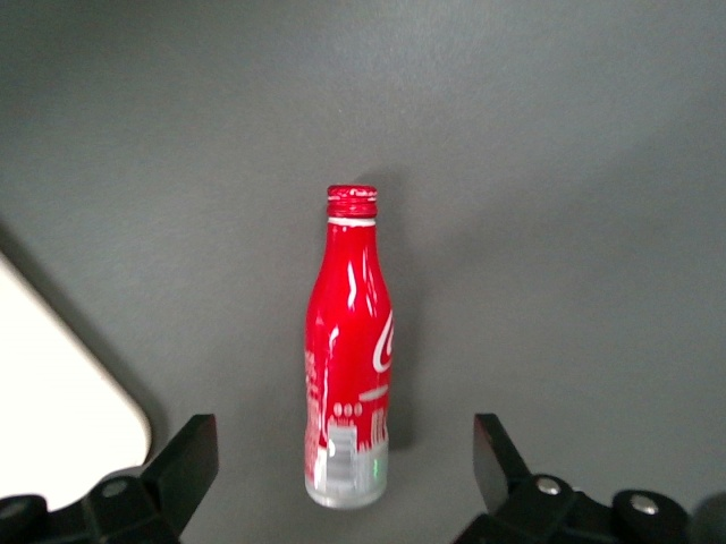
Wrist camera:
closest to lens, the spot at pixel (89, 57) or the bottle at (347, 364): bottle at (347, 364)
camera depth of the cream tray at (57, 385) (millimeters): 276
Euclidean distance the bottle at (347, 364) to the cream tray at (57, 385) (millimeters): 200
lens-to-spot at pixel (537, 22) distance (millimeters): 249
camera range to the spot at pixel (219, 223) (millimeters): 266
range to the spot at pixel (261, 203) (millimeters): 264
